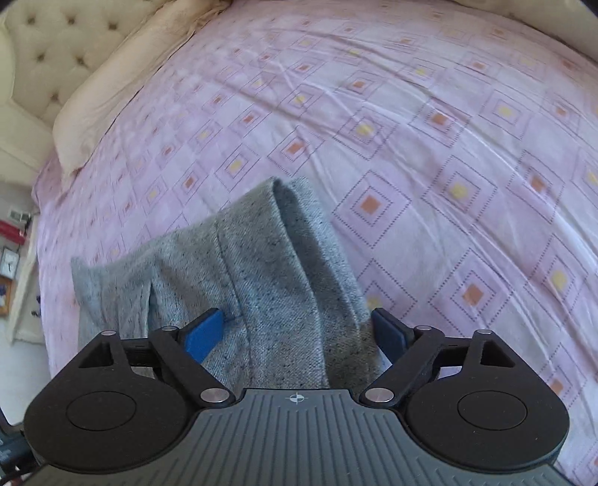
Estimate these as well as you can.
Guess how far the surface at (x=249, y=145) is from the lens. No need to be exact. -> 25cm
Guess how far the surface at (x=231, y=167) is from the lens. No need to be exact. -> 25cm
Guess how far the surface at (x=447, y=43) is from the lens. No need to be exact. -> 20cm
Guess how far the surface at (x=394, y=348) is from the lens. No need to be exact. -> 10cm
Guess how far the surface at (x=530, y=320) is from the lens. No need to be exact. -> 11cm
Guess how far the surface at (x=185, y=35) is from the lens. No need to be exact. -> 51cm
